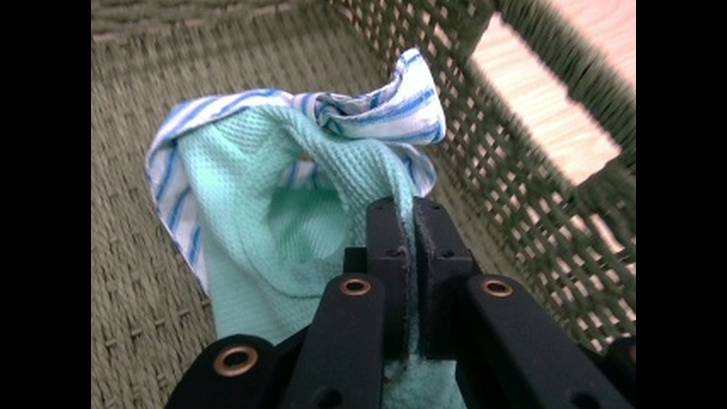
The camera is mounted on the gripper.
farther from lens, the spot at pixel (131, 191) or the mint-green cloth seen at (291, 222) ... the spot at pixel (131, 191)
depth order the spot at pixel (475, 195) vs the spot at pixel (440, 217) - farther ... the spot at pixel (475, 195)
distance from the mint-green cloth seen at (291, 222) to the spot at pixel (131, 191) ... 110 mm
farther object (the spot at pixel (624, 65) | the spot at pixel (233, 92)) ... the spot at pixel (624, 65)
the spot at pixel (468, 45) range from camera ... 179 mm
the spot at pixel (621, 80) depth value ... 123 mm
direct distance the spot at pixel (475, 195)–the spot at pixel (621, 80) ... 108 mm
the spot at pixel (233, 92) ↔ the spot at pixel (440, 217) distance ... 194 mm
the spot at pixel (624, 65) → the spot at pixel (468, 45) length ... 235 mm
